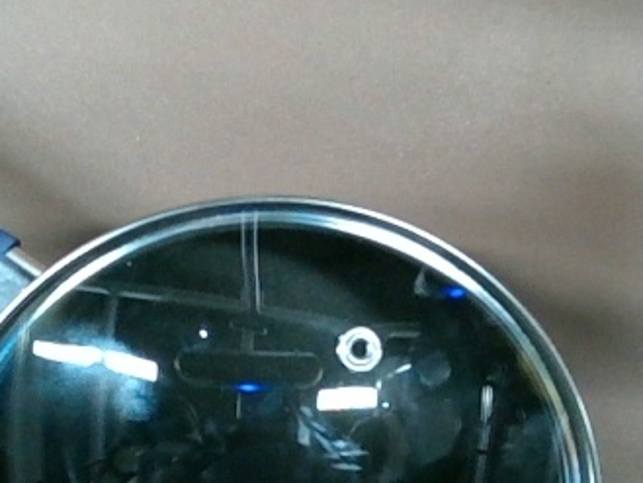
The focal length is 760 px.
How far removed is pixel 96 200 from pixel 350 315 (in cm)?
12.4

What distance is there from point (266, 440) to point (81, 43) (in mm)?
160

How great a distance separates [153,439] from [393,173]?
0.440 feet

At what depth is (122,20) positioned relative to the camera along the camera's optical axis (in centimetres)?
26.1

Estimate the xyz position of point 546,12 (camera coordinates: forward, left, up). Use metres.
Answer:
(0.270, -0.078, 0.079)

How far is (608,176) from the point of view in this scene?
27.5 centimetres

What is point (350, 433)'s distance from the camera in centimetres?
17.1

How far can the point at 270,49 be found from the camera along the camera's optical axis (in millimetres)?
265

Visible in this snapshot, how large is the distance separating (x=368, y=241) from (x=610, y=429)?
15.7cm

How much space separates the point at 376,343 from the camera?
17.8 cm

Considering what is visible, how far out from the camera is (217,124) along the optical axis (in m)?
0.27

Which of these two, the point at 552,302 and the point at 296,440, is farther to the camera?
the point at 552,302

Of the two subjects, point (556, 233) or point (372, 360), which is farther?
point (556, 233)

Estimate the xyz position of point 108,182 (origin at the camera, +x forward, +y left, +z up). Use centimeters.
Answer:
(26.4, 7.4, 2.0)

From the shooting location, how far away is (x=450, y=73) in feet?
0.88

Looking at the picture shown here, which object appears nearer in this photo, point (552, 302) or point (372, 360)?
point (372, 360)

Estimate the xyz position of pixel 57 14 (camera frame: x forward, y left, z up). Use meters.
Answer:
(0.260, 0.089, 0.076)

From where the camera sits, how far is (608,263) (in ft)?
0.91

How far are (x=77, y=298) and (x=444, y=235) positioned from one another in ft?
0.46

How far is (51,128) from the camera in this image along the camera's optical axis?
26.2 centimetres
